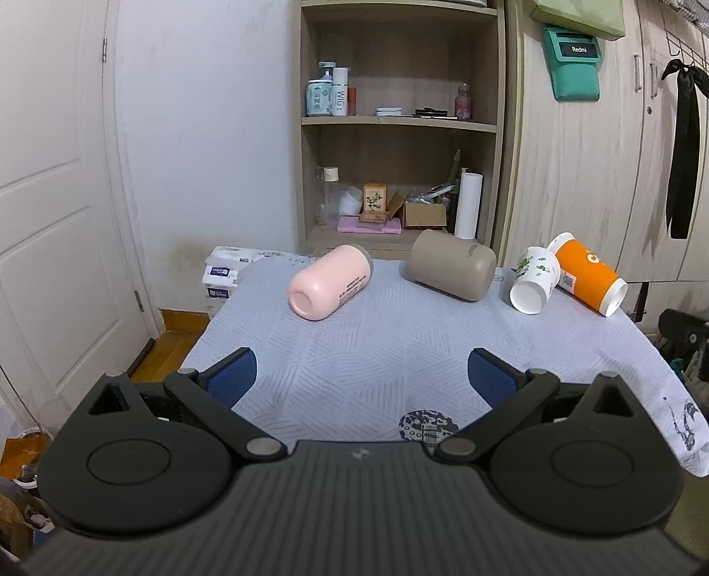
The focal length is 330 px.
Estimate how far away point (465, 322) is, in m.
0.382
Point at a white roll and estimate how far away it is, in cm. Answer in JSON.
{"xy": [471, 183], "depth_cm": 79.8}
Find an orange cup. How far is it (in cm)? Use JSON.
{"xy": [594, 282], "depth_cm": 38.7}
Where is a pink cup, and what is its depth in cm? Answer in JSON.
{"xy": [333, 278], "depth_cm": 37.4}
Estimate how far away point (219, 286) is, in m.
0.948
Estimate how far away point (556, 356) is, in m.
0.317
